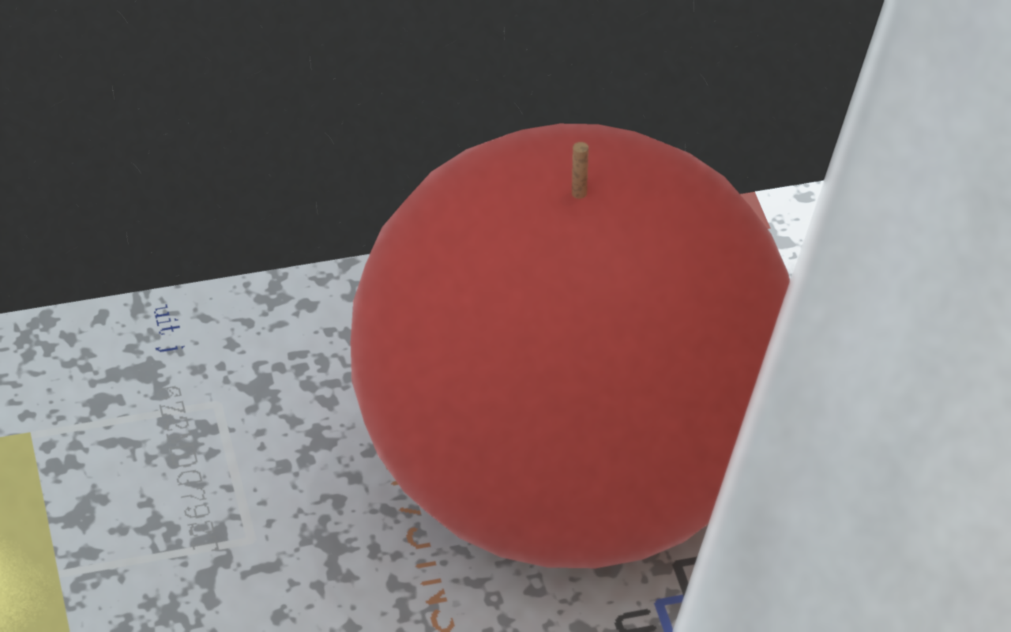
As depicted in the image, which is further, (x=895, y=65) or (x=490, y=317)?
(x=490, y=317)

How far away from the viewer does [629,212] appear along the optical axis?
56.4 centimetres

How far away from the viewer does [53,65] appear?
1054 mm

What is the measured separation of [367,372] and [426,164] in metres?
0.55

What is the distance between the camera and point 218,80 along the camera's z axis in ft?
3.52

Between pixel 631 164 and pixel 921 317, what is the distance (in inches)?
11.69

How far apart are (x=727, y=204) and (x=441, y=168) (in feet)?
0.16

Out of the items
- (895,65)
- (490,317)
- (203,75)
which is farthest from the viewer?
(203,75)

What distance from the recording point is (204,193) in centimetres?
110.6

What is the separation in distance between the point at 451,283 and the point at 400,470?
0.04m

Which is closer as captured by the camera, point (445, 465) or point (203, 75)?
point (445, 465)

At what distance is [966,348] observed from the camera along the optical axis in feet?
0.90

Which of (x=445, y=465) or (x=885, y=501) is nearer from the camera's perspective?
(x=885, y=501)

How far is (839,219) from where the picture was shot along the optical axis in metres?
0.29

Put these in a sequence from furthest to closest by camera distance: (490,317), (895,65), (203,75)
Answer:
(203,75) > (490,317) > (895,65)

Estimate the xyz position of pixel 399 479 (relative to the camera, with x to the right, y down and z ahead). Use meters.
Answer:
(-0.018, 0.027, 0.582)

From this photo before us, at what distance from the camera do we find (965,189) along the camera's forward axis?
27.2cm

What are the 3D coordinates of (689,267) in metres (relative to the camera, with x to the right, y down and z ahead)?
(0.030, -0.008, 0.561)

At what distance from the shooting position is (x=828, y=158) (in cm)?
116.2

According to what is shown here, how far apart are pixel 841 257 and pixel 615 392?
0.874 feet

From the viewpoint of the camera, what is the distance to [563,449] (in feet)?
1.83

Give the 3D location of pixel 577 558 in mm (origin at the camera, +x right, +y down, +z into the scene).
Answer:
(12, 41, 577)
